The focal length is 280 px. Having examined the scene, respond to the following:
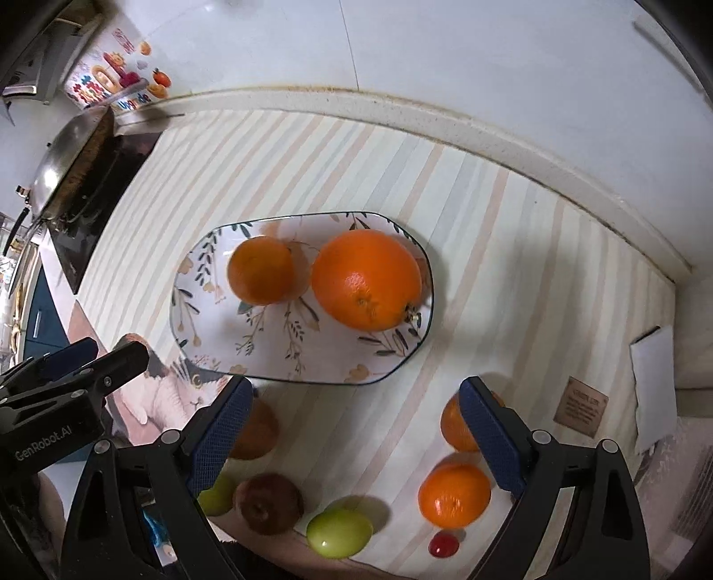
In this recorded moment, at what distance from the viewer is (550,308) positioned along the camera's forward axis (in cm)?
23.2

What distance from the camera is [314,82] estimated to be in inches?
11.37

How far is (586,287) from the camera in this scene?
22.8 cm

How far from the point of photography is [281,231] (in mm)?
272

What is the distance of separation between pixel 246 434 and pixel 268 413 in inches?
1.28

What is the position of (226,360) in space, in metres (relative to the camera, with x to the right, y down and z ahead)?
(-0.128, 0.057, 0.251)

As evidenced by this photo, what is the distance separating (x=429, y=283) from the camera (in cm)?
22.6

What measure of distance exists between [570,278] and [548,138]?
0.523ft

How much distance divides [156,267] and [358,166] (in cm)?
31.2

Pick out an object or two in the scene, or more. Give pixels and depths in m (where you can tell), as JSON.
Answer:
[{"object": "small red fruit", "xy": [443, 545]}, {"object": "wok", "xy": [67, 165]}, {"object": "floral plate", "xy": [276, 352], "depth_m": 0.253}, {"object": "smaller orange", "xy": [262, 270], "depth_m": 0.225}, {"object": "bigger orange", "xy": [366, 279], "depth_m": 0.183}, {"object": "brown tag", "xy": [581, 407], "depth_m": 0.202}]

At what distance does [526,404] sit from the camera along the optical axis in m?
0.216

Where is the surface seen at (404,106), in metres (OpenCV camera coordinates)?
(0.060, -0.236, 0.266)

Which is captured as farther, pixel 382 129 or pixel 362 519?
pixel 382 129

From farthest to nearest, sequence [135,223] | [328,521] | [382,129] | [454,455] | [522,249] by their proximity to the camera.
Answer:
1. [135,223]
2. [382,129]
3. [522,249]
4. [454,455]
5. [328,521]

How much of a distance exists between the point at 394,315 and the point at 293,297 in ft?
0.381

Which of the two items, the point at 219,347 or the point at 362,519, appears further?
the point at 219,347

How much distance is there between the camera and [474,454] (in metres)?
0.214

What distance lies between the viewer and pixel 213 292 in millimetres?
283
